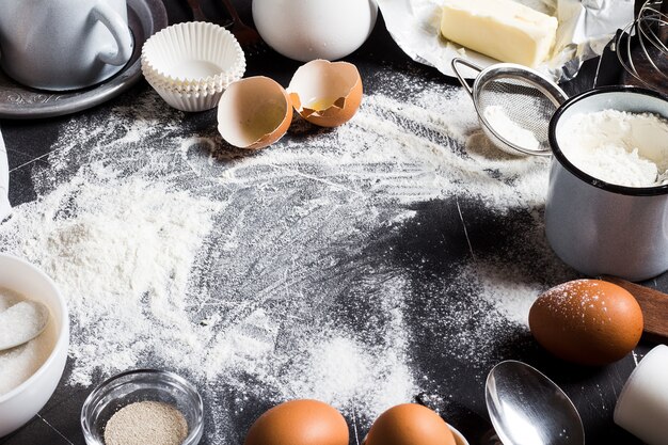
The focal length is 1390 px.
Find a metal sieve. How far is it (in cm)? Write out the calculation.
Location: (513, 105)
Edge pixels: (456, 58), (551, 151)
Size in the image = sqrt((551 - 456)^2 + (151 - 58)^2) = 133 px
Real size: about 7.9 cm
Depth = focal length * real size / size in the image = 1390 * 7.9 / 133 = 82.6 cm
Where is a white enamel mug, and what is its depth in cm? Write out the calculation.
Location: (605, 206)
Edge pixels: (597, 89), (614, 274)
Size in the image = sqrt((614 - 597)^2 + (274 - 89)^2) = 186 px
Real size: about 9.7 cm
Depth = focal length * real size / size in the image = 1390 * 9.7 / 186 = 72.5 cm
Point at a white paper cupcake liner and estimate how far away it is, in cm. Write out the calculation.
Location: (192, 58)
Edge pixels: (141, 59), (244, 58)
Size in the image = sqrt((244 - 141)^2 + (59 - 58)^2) = 103 px
Real size: about 6.2 cm
Depth = focal length * real size / size in the image = 1390 * 6.2 / 103 = 83.7 cm
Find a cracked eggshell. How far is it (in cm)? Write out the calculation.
Location: (254, 112)
Edge pixels: (221, 133), (286, 92)
Size in the image = sqrt((286 - 221)^2 + (133 - 92)^2) = 77 px
Real size: about 4.5 cm
Depth = focal length * real size / size in the image = 1390 * 4.5 / 77 = 81.2 cm
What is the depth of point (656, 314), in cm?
71.5
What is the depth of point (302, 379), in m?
0.702
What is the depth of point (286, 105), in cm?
81.0
